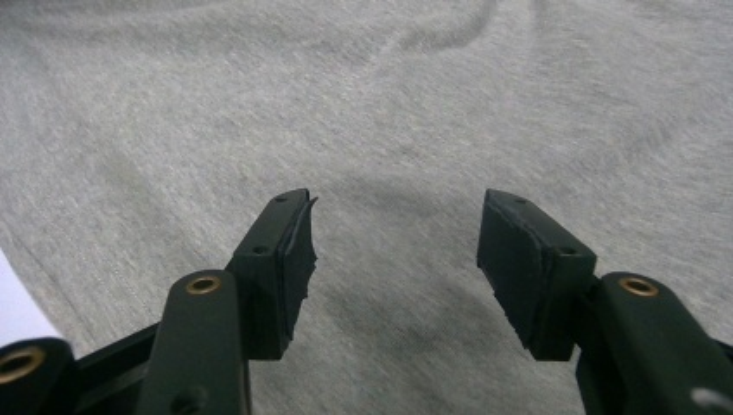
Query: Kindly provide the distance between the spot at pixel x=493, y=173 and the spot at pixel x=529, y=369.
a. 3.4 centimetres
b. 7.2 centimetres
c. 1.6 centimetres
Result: b
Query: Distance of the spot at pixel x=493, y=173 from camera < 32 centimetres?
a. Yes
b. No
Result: a
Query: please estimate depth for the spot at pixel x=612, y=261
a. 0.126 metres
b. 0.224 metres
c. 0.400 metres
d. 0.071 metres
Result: a
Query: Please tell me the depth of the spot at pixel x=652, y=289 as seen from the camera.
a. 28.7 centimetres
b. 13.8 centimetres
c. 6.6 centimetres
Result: c
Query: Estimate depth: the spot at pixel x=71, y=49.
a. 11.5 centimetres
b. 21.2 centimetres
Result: b
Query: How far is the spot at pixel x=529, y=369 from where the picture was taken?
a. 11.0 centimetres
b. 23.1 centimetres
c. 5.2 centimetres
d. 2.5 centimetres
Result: a
